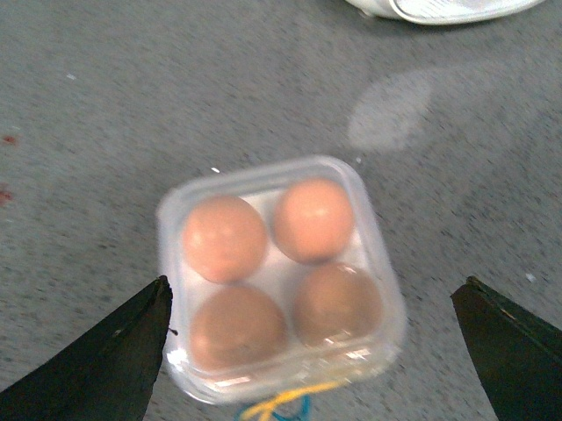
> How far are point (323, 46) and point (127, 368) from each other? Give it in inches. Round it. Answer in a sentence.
In the real scene, point (323, 46) and point (127, 368) are separated by 11 in, point to point.
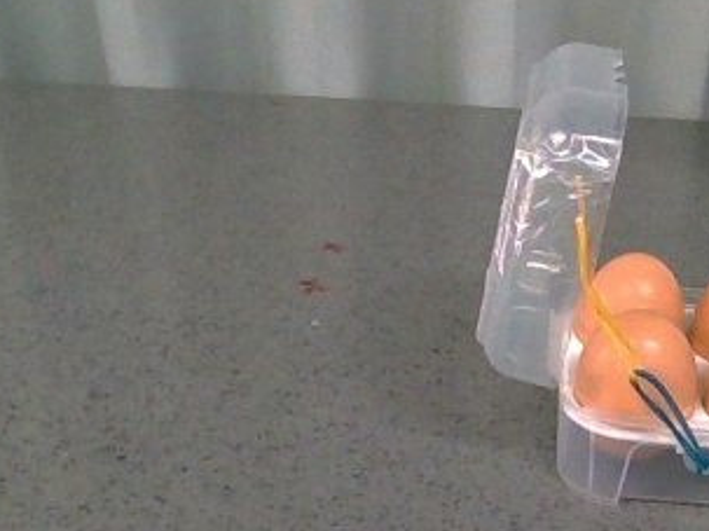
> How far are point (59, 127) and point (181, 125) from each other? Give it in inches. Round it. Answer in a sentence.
In the real scene, point (59, 127) and point (181, 125) are separated by 3 in, point to point.
